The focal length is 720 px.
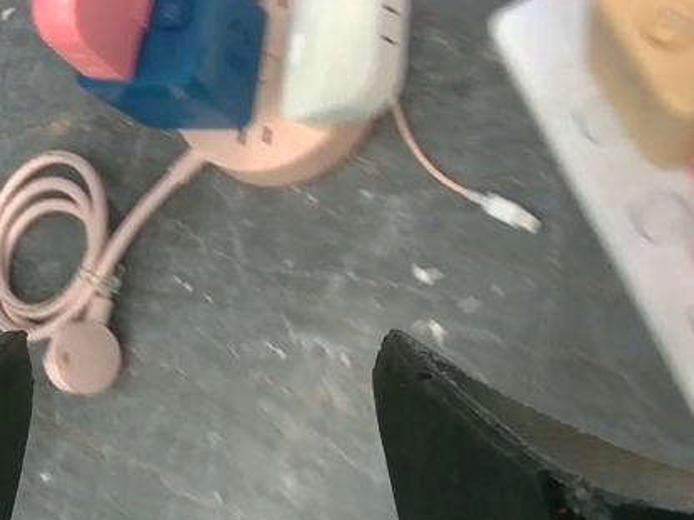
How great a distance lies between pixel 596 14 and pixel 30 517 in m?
0.350

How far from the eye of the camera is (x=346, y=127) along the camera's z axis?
325 millimetres

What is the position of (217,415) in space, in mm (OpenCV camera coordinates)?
(-63, 76, 345)

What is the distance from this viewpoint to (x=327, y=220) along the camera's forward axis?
13.59 inches

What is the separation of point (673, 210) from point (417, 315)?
0.105 m

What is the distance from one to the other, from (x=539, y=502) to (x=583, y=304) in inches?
9.48

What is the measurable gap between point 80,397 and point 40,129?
0.534 feet

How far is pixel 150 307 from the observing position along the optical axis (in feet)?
1.199

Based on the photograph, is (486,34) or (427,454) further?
(486,34)

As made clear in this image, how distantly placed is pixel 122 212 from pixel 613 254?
0.781 ft

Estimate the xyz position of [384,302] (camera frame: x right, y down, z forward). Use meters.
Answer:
(0.015, 0.019, 0.331)

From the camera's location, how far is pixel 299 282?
0.345 metres

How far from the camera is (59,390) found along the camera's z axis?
37.3 centimetres

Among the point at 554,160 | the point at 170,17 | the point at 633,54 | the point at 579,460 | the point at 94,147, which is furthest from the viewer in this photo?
the point at 94,147

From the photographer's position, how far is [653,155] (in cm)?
27.3

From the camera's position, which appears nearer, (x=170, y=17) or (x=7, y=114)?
(x=170, y=17)

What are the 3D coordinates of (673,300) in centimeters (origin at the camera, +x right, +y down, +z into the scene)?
(11.0, 1.4, 27.3)

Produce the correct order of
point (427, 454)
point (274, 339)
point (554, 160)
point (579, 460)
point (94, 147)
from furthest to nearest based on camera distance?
point (94, 147)
point (274, 339)
point (554, 160)
point (427, 454)
point (579, 460)

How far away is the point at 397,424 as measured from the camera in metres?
0.133

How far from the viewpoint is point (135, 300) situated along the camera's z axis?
1.208ft

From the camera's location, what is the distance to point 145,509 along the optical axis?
0.347 m

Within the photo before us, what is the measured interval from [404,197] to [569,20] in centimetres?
9.5

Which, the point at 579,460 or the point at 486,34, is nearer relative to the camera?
the point at 579,460
